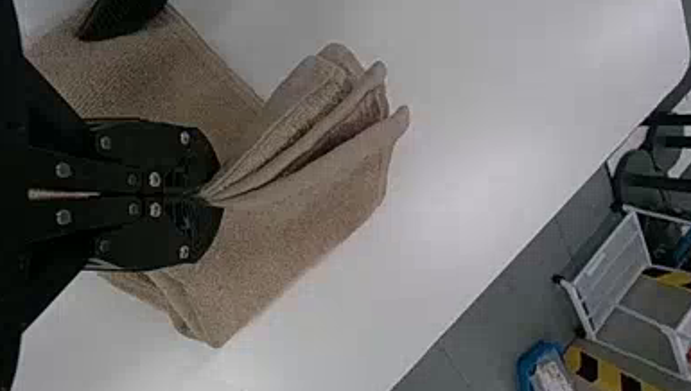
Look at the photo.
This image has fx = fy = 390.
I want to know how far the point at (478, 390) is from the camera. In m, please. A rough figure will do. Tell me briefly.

1.7 metres, roughly.

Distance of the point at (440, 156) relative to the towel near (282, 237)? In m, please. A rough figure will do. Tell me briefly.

Somewhere around 0.2 metres.

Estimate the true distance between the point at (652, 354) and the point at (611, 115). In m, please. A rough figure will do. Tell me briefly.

~1.8 metres

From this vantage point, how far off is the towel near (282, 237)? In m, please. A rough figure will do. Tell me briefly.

0.3 metres from the camera.

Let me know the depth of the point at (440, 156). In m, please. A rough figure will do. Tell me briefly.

0.4 metres, roughly.

